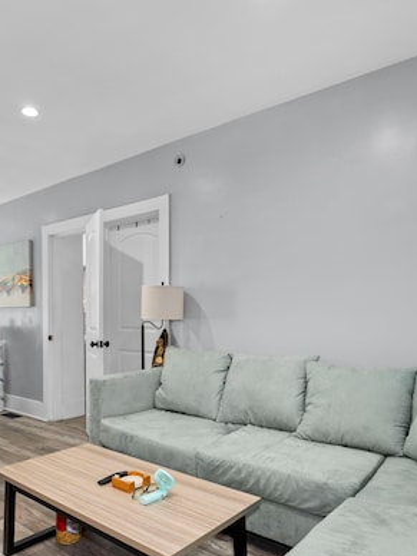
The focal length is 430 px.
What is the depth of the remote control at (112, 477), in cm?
186.7
